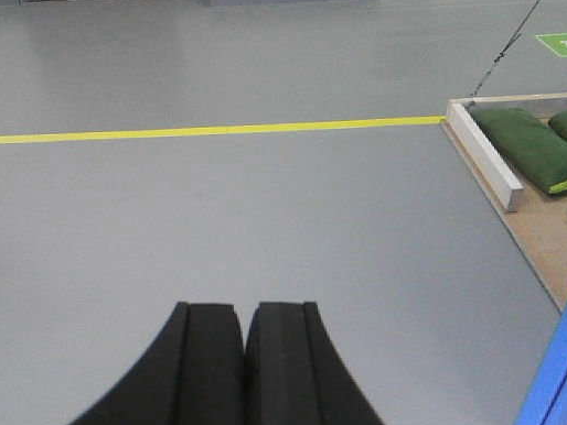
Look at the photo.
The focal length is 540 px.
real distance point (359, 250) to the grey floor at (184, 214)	0.51 meters
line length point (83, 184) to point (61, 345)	0.65 meters
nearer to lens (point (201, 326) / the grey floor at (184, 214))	point (201, 326)
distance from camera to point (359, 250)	1.45 meters
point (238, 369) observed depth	0.12 meters
